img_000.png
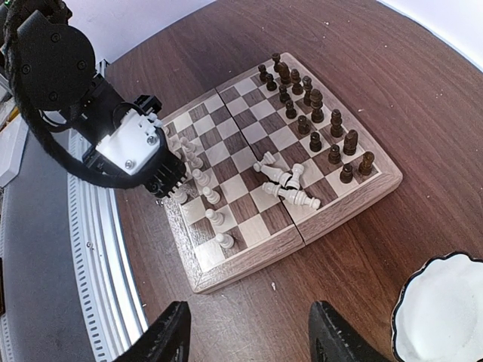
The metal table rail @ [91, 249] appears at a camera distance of 37.3 cm.
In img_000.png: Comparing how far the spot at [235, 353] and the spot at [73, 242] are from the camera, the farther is the spot at [73, 242].
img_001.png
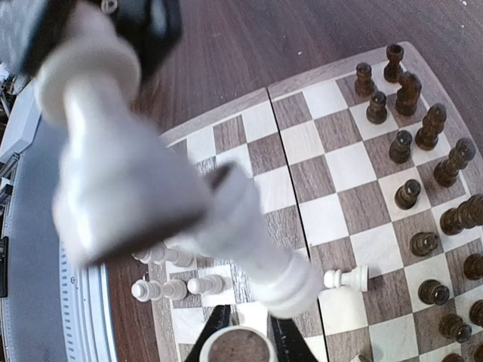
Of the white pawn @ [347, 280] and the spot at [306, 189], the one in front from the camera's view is the white pawn @ [347, 280].
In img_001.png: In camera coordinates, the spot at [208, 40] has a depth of 32.5 cm.
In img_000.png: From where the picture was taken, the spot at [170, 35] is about 60.4 cm away.
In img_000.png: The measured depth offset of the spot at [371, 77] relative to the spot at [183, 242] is 5.7 cm.
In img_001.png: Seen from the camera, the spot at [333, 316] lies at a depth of 14.0 cm.
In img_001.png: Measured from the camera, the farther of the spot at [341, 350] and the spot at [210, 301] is the spot at [210, 301].
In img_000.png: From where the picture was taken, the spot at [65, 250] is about 38.9 cm away.
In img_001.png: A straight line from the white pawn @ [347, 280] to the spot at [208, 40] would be 33.8 cm long.
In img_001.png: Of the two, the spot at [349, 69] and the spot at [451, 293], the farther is the spot at [349, 69].
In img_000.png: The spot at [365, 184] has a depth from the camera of 27.5 cm.
